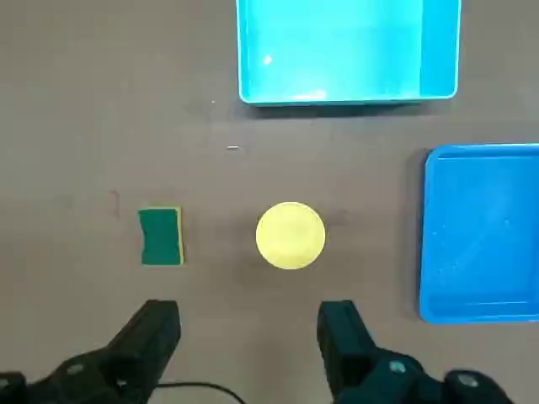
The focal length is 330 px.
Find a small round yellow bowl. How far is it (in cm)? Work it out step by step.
Pixel: (290, 231)
Edges: (266, 211), (314, 259)
Apparent span = √((314 - 266)² + (259 - 211)²) = 68 px
Actual span ≈ 11.8 cm
Depth = focal length · actual span / apparent span = 330 · 11.8 / 68 = 57.3 cm
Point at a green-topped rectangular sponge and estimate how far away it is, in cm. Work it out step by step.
Pixel: (160, 222)
Edges: (159, 207), (163, 264)
Apparent span = √((163 - 159)² + (264 - 207)²) = 57 px
Actual span ≈ 10.6 cm
Depth = focal length · actual span / apparent span = 330 · 10.6 / 57 = 61.4 cm
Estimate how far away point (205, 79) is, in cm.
56.2
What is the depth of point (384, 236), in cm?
60.9
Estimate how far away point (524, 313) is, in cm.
62.0
